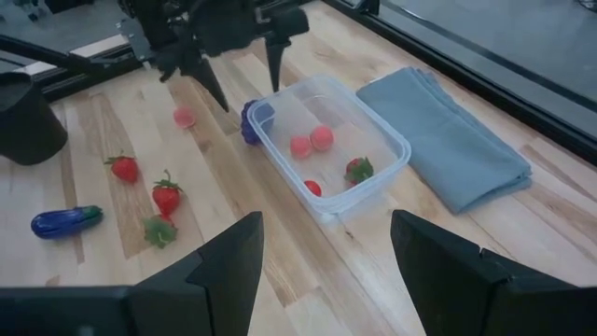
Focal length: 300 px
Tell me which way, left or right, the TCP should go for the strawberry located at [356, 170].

Should be right.

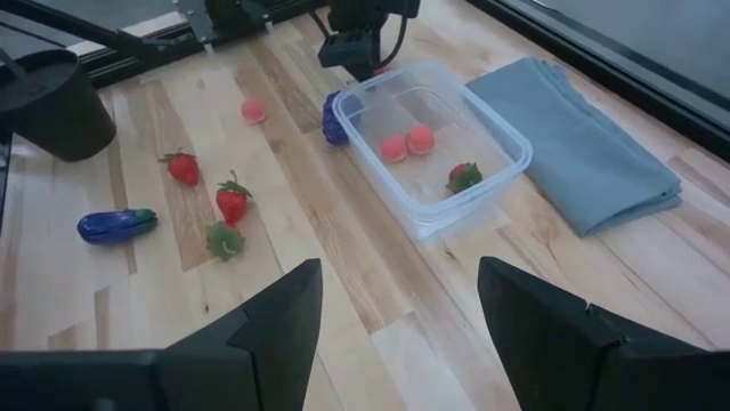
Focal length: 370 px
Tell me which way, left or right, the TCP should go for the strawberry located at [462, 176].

Should be right.

